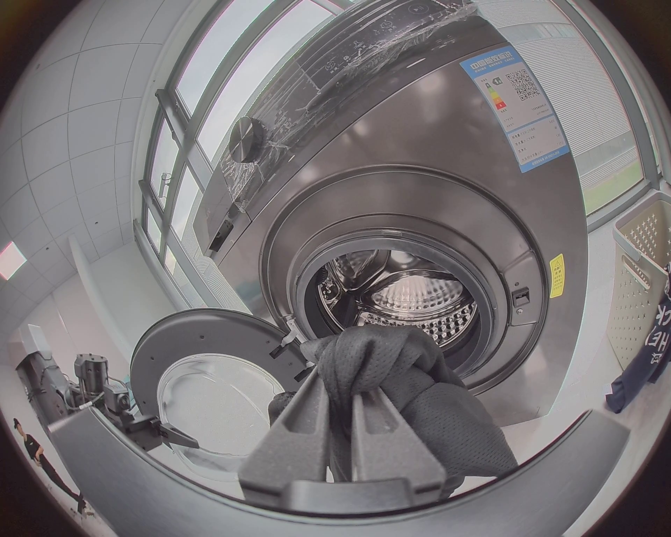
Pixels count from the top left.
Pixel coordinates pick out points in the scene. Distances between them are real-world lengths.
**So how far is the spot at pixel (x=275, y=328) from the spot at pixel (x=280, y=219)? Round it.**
About 23 centimeters

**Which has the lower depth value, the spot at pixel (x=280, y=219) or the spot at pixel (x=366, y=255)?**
The spot at pixel (x=280, y=219)

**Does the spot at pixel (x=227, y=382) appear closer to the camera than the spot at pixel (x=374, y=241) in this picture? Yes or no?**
No

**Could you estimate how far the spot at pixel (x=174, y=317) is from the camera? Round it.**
About 27 centimeters

